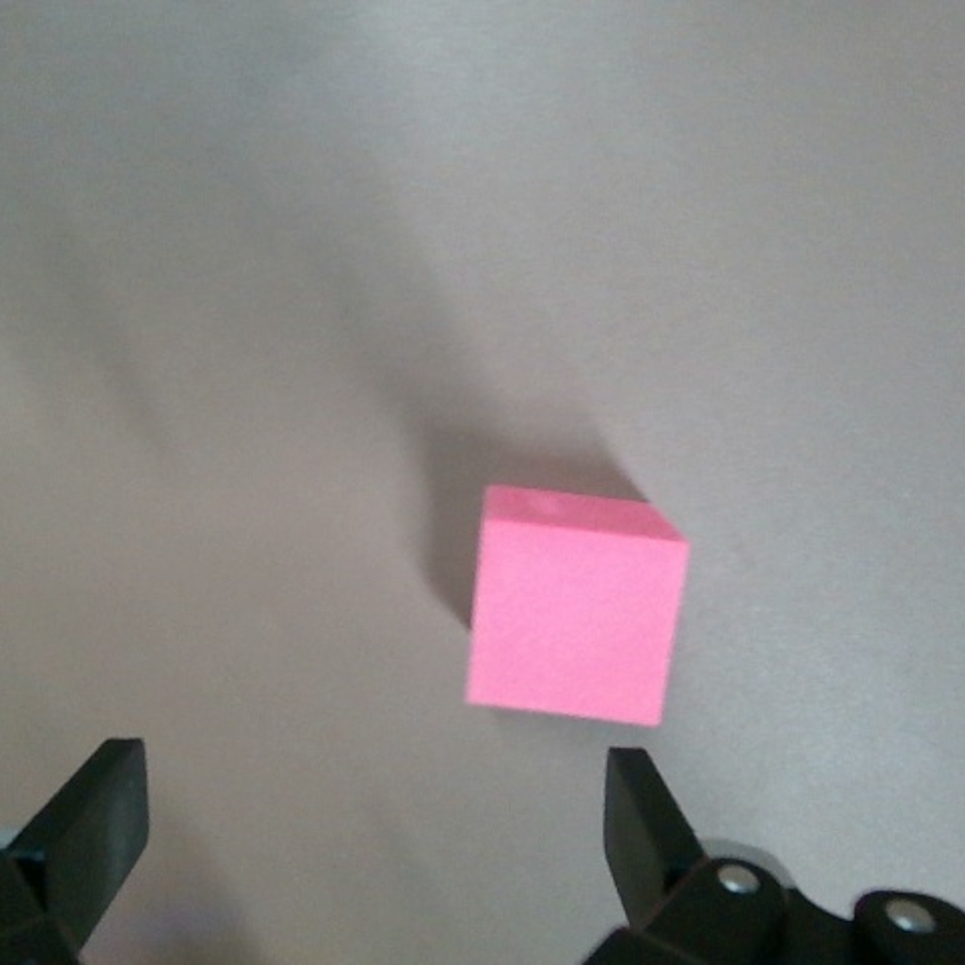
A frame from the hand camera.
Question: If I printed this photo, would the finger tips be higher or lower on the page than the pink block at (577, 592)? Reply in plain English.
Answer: The finger tips are lower in the photo.

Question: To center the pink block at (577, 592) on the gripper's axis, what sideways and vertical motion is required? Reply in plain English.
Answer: To center the pink block at (577, 592) on the tool axis, the gripper moves 5.5 centimetres right and 2.6 centimetres up.

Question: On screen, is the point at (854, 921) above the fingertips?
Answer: No.

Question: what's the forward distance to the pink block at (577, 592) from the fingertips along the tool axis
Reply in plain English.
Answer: Along the tool axis, the pink block at (577, 592) sits beyond the tool tip by 6.9 centimetres.

